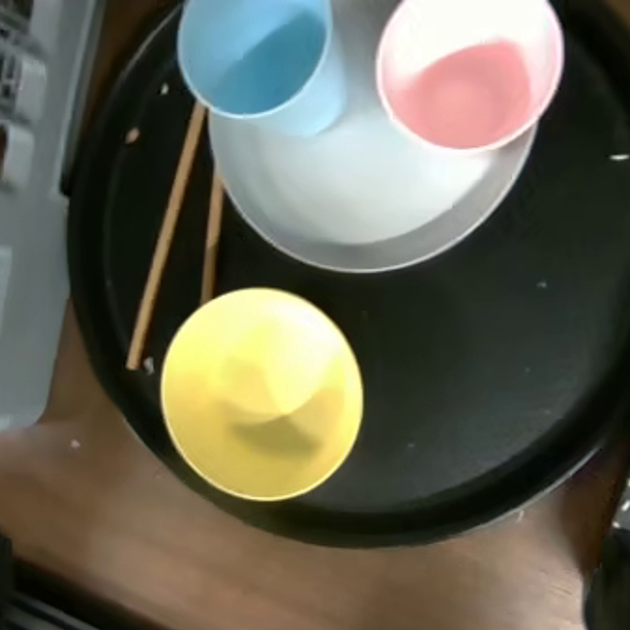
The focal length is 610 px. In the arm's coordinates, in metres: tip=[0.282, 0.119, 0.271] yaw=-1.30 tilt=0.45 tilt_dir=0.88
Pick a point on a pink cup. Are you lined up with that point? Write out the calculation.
Pink cup: at (472, 53)
Going straight down, the gripper lands at: (425, 366)
Offset right in the image ~ 0.024 m
Offset up in the image ~ 0.151 m
Image right, in the arm's axes = (cos(yaw), sin(yaw)) = (cos(-1.30), sin(-1.30)) = (0.267, -0.964)
Image up, in the arm's axes = (-sin(yaw), cos(yaw)) = (0.964, 0.267)
Move = offset right * image right + offset up * image up = 0.024 * (0.267, -0.964) + 0.151 * (0.964, 0.267) = (0.152, 0.017) m
Target = tip + move = (0.282, 0.119) + (0.152, 0.017) = (0.434, 0.136) m
Length of the move = sqrt(0.152**2 + 0.017**2) = 0.153 m
Lined up (within 0.02 m)? 0.153 >= 0.02, so no
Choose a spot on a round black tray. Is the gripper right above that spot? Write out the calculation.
Round black tray: at (509, 335)
Going straight down, the gripper lands at: (425, 366)
Offset right in the image ~ 0.048 m
Offset up in the image ~ 0.020 m
Image right, in the arm's axes = (cos(yaw), sin(yaw)) = (cos(-1.30), sin(-1.30)) = (0.267, -0.964)
Image up, in the arm's axes = (-sin(yaw), cos(yaw)) = (0.964, 0.267)
Move = offset right * image right + offset up * image up = 0.048 * (0.267, -0.964) + 0.020 * (0.964, 0.267) = (0.032, -0.041) m
Target = tip + move = (0.282, 0.119) + (0.032, -0.041) = (0.314, 0.078) m
Length of the move = sqrt(0.032**2 + (-0.041)**2) = 0.052 m
Lined up (within 0.02 m)? 0.052 >= 0.02, so no
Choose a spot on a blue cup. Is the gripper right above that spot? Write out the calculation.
Blue cup: at (258, 45)
Going straight down, the gripper lands at: (425, 366)
Offset right in the image ~ -0.082 m
Offset up in the image ~ 0.169 m
Image right, in the arm's axes = (cos(yaw), sin(yaw)) = (cos(-1.30), sin(-1.30)) = (0.267, -0.964)
Image up, in the arm's axes = (-sin(yaw), cos(yaw)) = (0.964, 0.267)
Move = offset right * image right + offset up * image up = -0.082 * (0.267, -0.964) + 0.169 * (0.964, 0.267) = (0.141, 0.124) m
Target = tip + move = (0.282, 0.119) + (0.141, 0.124) = (0.423, 0.243) m
Length of the move = sqrt(0.141**2 + 0.124**2) = 0.188 m
Lined up (within 0.02 m)? 0.188 >= 0.02, so no
